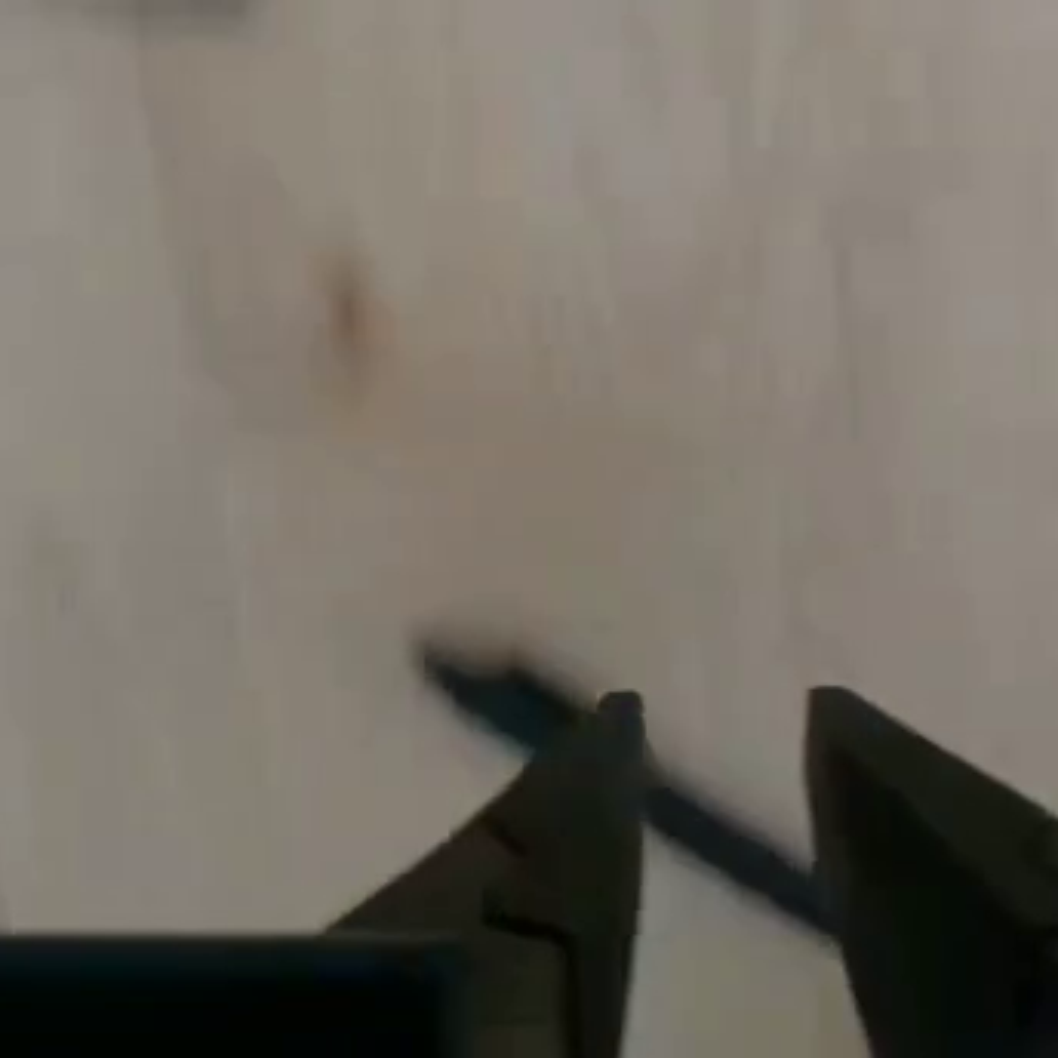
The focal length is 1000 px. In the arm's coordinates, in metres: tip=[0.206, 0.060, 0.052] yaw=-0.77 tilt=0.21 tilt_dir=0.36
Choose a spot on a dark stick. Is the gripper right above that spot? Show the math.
Dark stick: pixel (530, 715)
Where the gripper would land: (654, 605)
Gap right in the picture ≈ -0.021 m
Gap up in the picture ≈ -0.018 m
Picture right, in the arm's axes = (cos(yaw), sin(yaw)) = (cos(-0.77), sin(-0.77)) = (0.718, -0.696)
Picture up, in the arm's axes = (-sin(yaw), cos(yaw)) = (0.696, 0.718)
Move = gap right × picture right + gap up × picture up = -0.021 × (0.718, -0.696) + (-0.018) × (0.696, 0.718) = (-0.028, 0.002) m
Goal = tip + move = (0.206, 0.060) + (-0.028, 0.002) = (0.178, 0.062) m
Length of the move = √((-0.028)² + 0.002²) = 0.028 m
Lined up (within 0.02 m)? 0.028 ≥ 0.02, so no
